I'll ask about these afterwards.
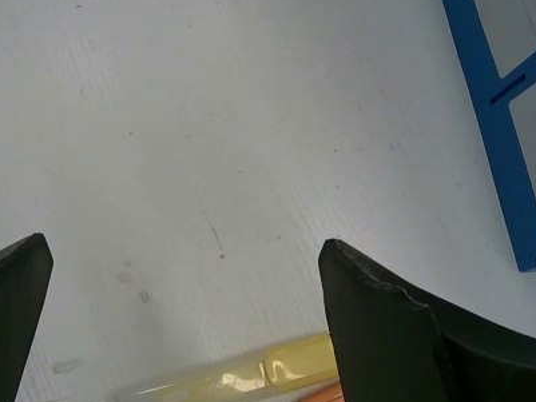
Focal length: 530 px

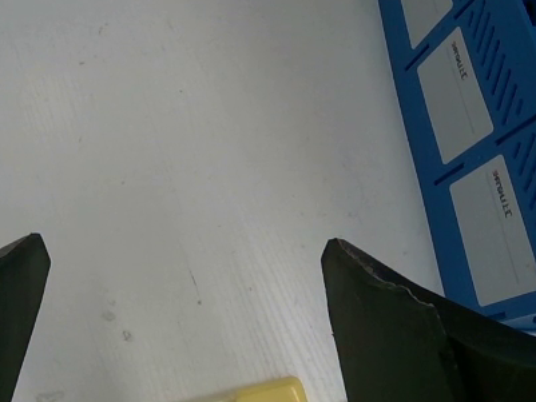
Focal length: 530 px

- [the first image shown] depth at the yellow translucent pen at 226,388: 10.2 inches.
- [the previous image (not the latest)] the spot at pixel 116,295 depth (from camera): 10.6 inches.
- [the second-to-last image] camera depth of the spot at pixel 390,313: 3.9 inches.
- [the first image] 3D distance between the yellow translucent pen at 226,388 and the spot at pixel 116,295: 2.9 inches.
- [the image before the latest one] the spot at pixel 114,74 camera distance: 12.2 inches.
